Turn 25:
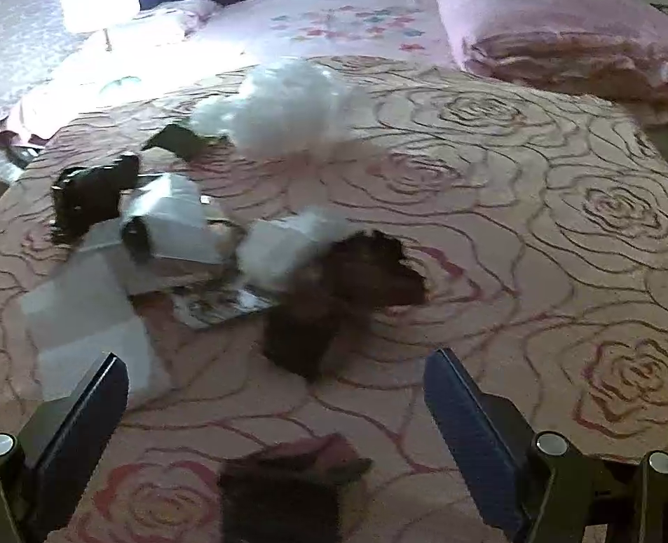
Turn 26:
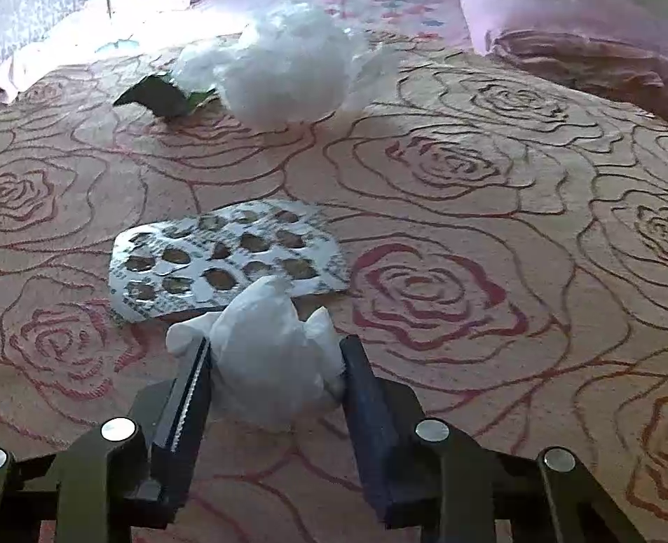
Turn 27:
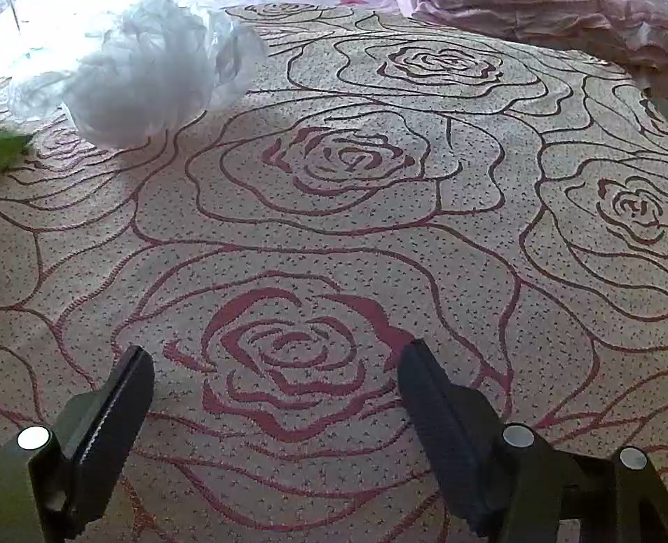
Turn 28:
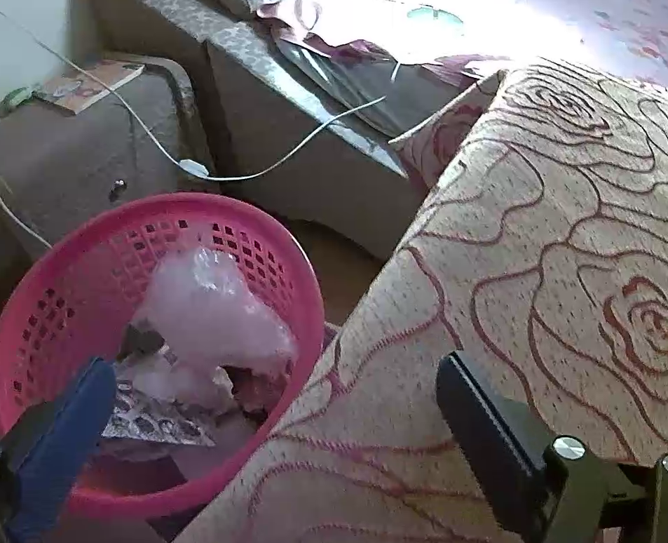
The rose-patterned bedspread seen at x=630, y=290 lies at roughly 14.1 cm from the camera.
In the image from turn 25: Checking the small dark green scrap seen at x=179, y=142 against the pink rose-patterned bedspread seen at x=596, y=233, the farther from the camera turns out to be the small dark green scrap.
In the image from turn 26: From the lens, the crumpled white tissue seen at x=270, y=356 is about 10.6 cm away.
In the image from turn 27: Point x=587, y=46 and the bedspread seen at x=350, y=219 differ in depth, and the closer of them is the bedspread seen at x=350, y=219.
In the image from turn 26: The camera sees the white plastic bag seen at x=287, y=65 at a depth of 20.2 cm.
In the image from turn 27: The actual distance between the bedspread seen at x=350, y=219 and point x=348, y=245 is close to 1.3 cm.
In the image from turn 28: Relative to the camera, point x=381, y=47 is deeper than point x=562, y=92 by 43.9 cm.
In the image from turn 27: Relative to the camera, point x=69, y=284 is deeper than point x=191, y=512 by 4.1 cm.
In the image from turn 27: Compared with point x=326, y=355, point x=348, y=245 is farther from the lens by 2.6 cm.
